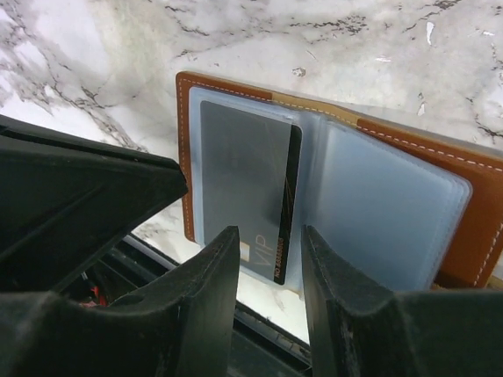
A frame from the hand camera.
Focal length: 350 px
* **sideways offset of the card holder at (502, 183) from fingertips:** 77 mm right
